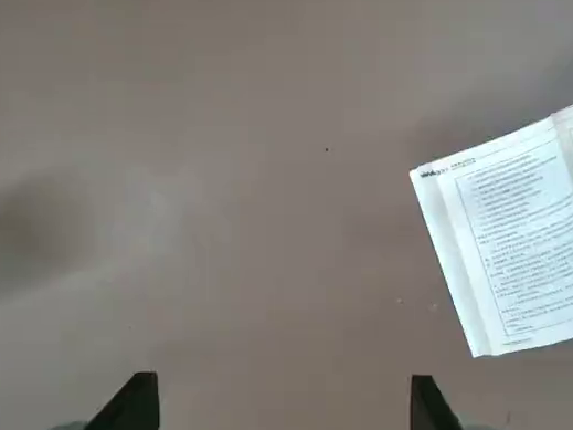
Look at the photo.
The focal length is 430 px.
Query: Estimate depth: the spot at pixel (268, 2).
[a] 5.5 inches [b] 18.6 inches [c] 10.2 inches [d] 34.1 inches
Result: b
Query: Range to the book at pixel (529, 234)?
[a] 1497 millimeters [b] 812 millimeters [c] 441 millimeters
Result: c
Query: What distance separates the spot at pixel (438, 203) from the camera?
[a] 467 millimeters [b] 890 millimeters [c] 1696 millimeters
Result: a
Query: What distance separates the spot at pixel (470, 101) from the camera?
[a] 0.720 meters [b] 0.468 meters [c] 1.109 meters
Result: b
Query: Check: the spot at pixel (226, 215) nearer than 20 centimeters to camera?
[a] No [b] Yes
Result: a
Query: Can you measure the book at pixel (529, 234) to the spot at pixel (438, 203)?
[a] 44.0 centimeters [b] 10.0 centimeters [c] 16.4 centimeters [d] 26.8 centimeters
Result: b
